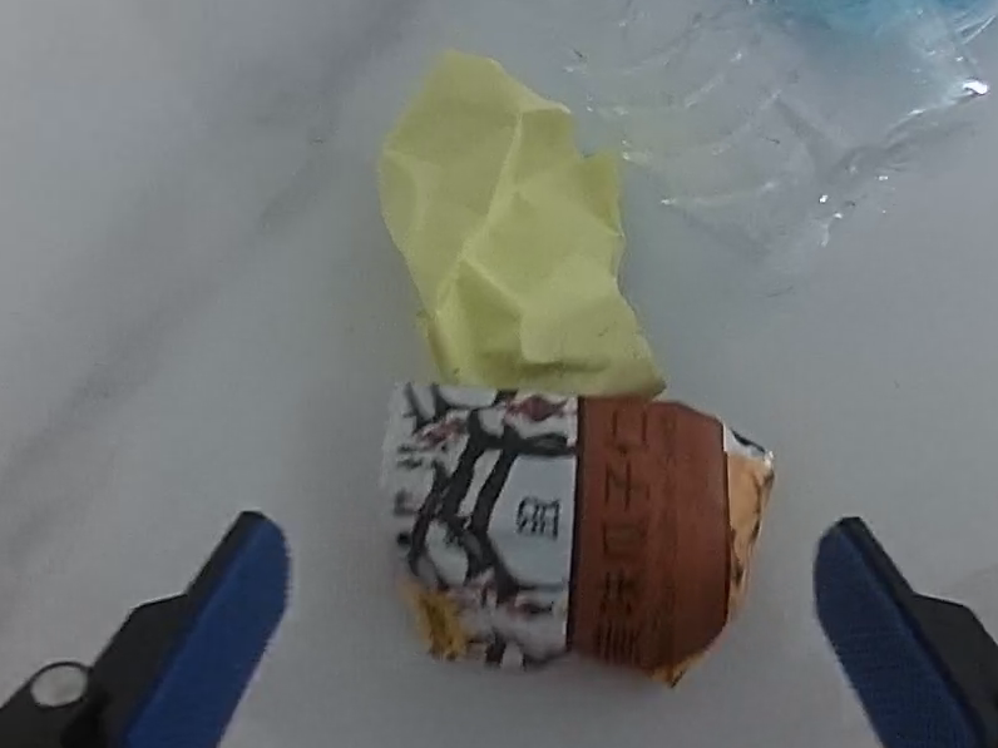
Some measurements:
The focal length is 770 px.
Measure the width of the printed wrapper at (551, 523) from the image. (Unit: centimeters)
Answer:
~4 centimeters.
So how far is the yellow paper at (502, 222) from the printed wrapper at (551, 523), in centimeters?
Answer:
~5 centimeters.
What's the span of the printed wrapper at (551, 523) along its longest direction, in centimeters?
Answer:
~6 centimeters.
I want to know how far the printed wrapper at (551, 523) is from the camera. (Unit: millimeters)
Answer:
~114 millimeters.
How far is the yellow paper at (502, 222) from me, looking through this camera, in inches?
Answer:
~5 inches.
